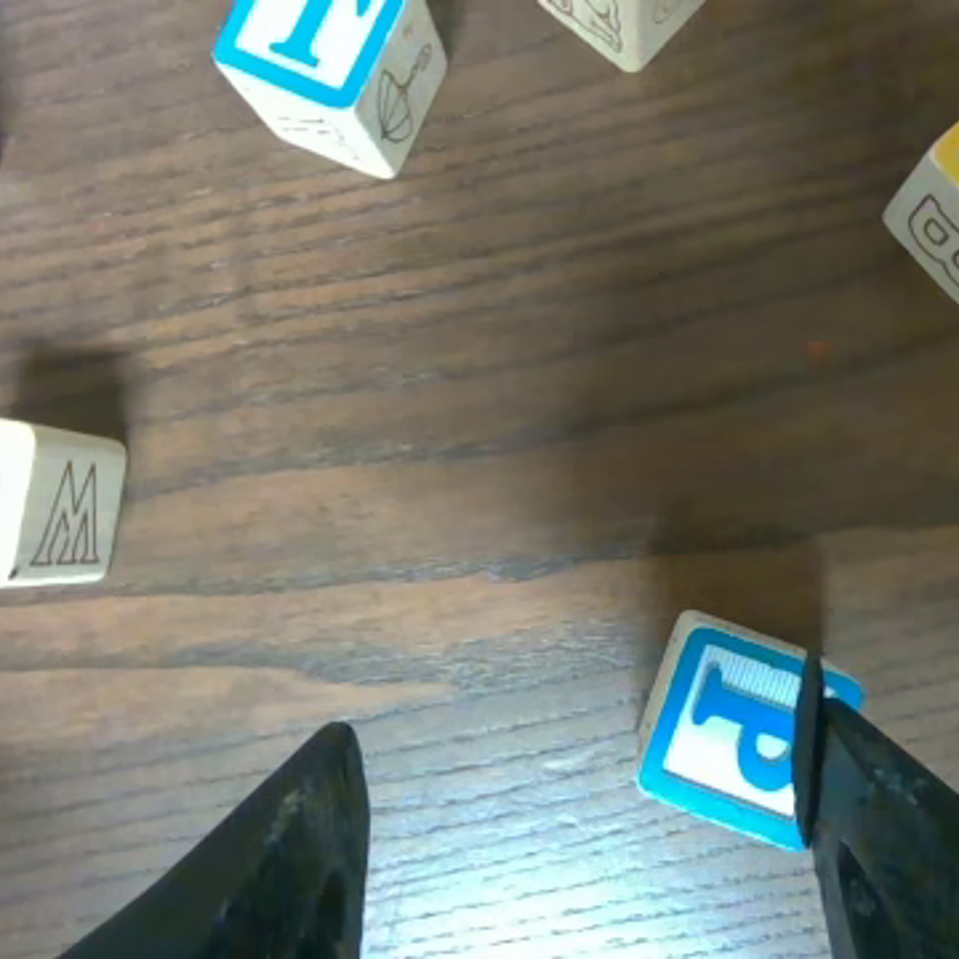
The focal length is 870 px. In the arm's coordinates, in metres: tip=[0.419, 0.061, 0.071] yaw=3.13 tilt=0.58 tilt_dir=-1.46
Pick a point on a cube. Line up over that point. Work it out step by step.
Cube: at (723, 696)
Going straight down, the gripper lands at: (597, 706)
Gap right in the picture ≈ 0.022 m
Gap up in the picture ≈ 0.005 m
Picture right, in the arm's axes = (cos(yaw), sin(yaw)) = (cos(3.13), sin(3.13)) = (-1.000, 0.012)
Picture up, in the arm's axes = (-sin(yaw), cos(yaw)) = (-0.012, -1.000)
Move = gap right × picture right + gap up × picture up = 0.022 × (-1.000, 0.012) + 0.005 × (-0.012, -1.000) = (-0.022, -0.005) m
Target = tip + move = (0.419, 0.061) + (-0.022, -0.005) = (0.397, 0.056) m
Length of the move = √((-0.022)² + (-0.005)²) = 0.023 m
Lined up before the move (within 0.02 m)? 0.023 ≥ 0.02, so no
